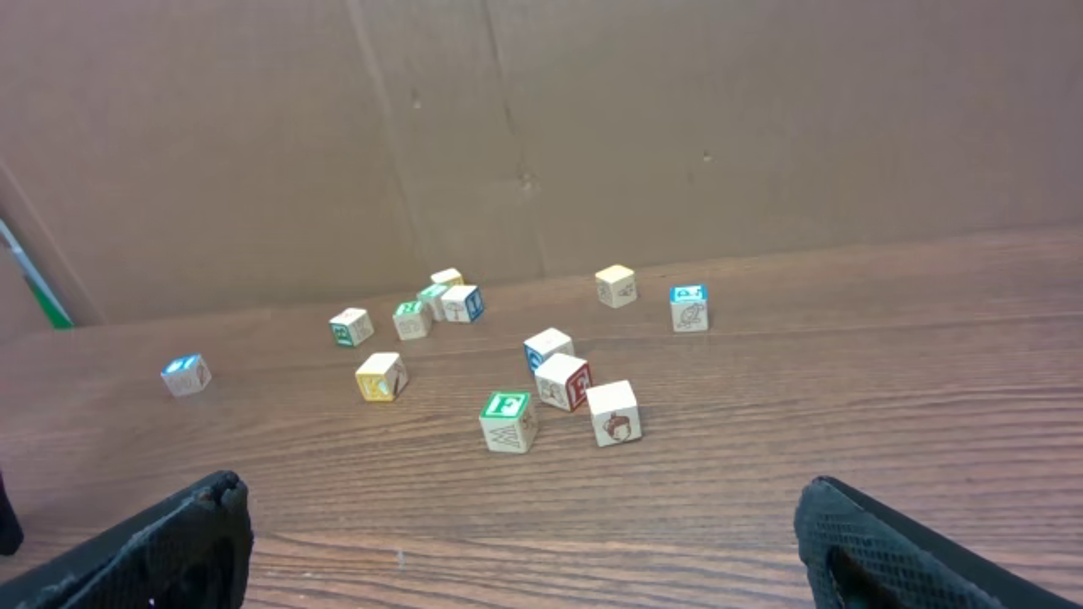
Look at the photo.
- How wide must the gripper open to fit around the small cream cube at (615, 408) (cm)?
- About 2.9 centimetres.
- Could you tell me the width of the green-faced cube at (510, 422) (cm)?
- Something like 3.9 centimetres.
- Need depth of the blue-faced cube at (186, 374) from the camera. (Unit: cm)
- That's 56.4 centimetres.
